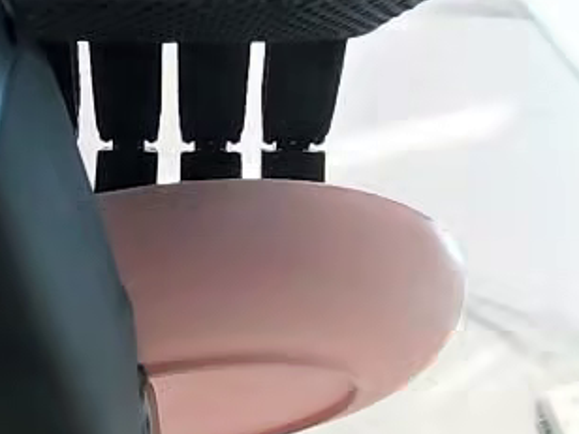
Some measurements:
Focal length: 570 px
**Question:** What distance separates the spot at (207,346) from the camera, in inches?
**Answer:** I'd estimate 4 inches.

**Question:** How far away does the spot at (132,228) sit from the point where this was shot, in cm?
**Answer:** The camera is 9 centimeters from the spot at (132,228).

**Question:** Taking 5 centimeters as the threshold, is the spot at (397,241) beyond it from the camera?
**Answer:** Yes

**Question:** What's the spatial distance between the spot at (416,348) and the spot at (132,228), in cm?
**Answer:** That's roughly 6 centimeters.

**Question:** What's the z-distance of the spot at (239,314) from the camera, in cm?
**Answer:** Depth: 10 centimeters.

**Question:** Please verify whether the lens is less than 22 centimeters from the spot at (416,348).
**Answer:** Yes

